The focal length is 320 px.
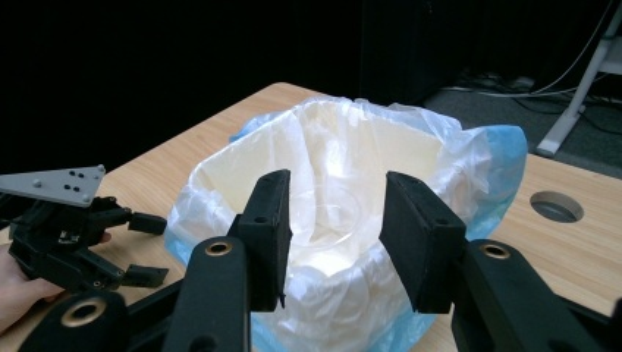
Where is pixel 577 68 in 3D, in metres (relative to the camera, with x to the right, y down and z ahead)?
(1.346, -0.547, 1.589)

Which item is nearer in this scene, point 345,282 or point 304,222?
point 345,282

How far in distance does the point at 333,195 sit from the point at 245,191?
8.5 cm

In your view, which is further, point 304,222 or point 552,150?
point 552,150

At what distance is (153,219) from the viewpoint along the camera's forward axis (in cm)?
38.0

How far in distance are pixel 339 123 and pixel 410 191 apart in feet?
0.708

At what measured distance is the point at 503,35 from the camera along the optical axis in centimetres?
178.4

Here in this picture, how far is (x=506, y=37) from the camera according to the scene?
178.4 cm

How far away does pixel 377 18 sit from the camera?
148.8 centimetres

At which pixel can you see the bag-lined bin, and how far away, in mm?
(352,154), 296 mm

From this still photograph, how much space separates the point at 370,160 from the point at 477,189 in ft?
0.324

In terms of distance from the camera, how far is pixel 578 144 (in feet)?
4.663

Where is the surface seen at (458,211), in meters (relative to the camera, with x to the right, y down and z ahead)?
(0.102, 0.024, 0.217)

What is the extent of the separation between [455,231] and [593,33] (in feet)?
6.759

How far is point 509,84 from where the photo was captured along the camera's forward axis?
1878 mm

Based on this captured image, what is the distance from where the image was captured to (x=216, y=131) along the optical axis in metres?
0.571

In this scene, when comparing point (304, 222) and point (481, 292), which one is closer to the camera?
point (481, 292)

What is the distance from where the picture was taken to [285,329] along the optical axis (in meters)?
0.162
